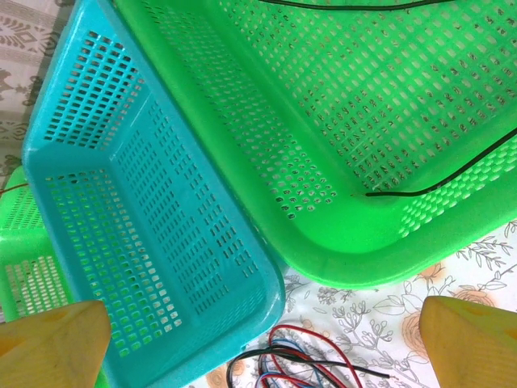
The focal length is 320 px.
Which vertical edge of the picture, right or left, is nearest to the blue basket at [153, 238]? Left
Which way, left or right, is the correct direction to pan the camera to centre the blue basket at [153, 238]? Left
